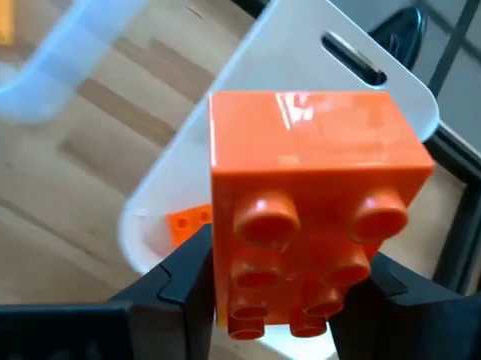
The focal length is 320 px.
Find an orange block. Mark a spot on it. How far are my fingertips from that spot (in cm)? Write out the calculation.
Where the fingertips would meet: pixel (265, 236), depth ~ 10.9 cm
Orange block: pixel (322, 163), depth ~ 5.1 cm
Ahead = object depth - fingertip depth = 5.1 - 10.9 = -5.8 cm
Right of the fingertips ~ 0.3 cm
Down from the fingertips ~ -2.1 cm
Total distance = sqrt(ahead**2 + right**2 + down**2) = sqrt((-5.8)**2 + 0.3**2 + (-2.1)**2) = 6.2 cm
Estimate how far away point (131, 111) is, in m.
0.242
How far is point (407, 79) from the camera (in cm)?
22.4
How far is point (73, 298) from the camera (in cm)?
21.7
